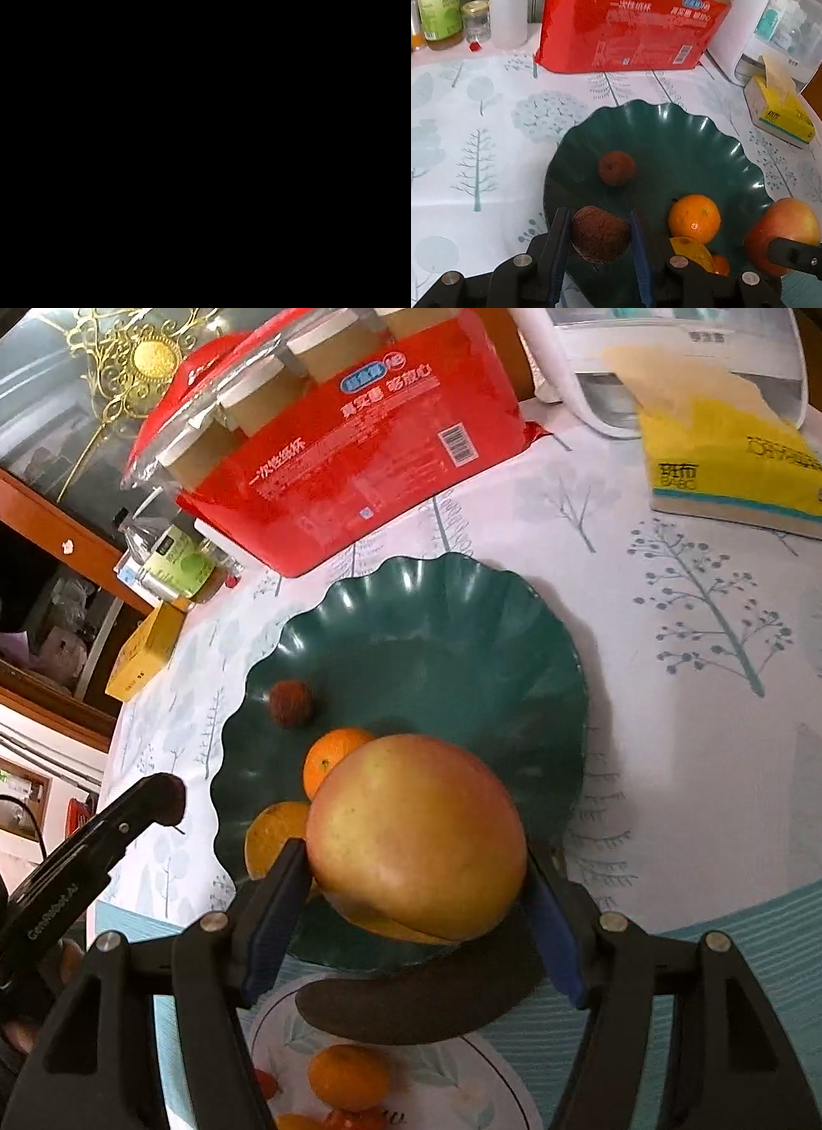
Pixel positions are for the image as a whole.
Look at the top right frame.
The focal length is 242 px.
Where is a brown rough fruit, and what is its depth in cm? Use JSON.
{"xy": [600, 234], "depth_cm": 10.6}
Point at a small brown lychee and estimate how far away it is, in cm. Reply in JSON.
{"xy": [617, 168], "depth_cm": 20.6}
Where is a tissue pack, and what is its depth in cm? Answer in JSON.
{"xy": [781, 109], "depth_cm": 29.8}
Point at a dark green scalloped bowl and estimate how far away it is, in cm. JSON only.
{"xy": [676, 132], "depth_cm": 26.8}
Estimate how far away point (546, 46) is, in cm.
28.6
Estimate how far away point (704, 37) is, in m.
0.323
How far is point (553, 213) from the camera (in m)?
0.176
